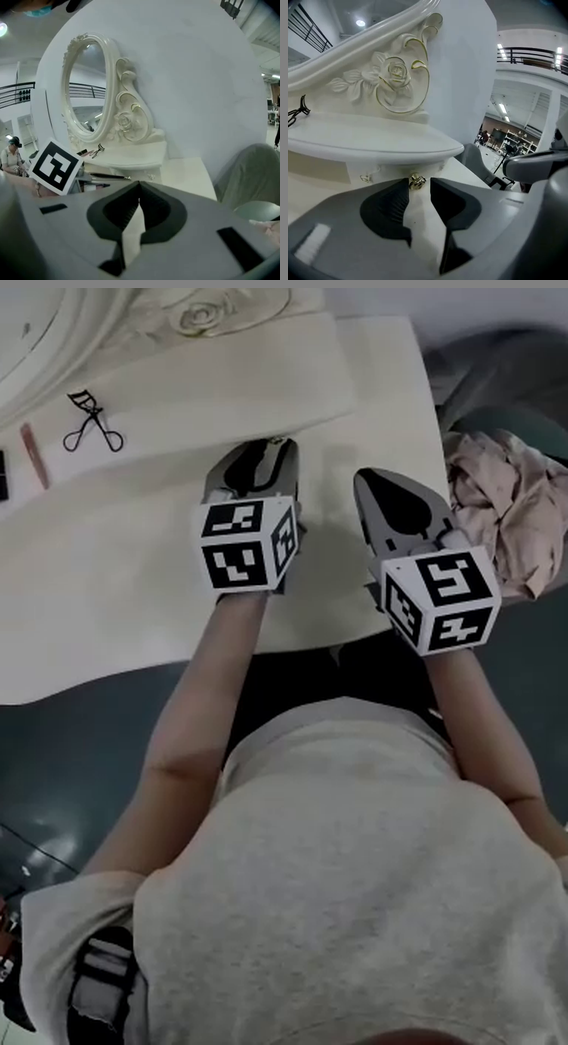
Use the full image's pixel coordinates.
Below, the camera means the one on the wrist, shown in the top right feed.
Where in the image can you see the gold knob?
(416,182)

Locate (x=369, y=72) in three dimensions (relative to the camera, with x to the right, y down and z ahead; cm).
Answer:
(-10.9, -13.0, 10.8)

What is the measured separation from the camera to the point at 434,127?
0.300 meters

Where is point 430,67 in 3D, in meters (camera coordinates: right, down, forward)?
(0.010, -0.213, 0.196)

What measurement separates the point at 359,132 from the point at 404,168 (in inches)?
2.93

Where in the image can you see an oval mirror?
(332, 33)

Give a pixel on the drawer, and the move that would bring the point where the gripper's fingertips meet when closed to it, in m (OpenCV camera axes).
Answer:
(388,171), offset (-0.054, -0.010, -0.012)

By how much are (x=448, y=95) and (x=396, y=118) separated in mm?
205

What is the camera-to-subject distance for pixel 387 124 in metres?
0.138

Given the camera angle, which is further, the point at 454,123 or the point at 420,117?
the point at 454,123

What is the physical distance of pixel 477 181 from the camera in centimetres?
20.6

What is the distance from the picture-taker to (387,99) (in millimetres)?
151

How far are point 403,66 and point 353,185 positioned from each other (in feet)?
0.752

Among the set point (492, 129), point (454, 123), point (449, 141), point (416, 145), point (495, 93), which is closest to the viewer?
point (416, 145)

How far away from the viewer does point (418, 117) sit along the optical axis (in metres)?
0.210

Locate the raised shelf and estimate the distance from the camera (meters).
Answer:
(358, 143), 0.062 meters

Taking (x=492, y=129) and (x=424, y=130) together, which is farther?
(x=492, y=129)

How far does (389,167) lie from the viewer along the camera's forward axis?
0.321ft

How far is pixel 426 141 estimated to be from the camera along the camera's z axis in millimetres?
120

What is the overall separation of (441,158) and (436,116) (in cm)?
20.8

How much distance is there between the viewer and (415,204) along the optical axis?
4.43 inches
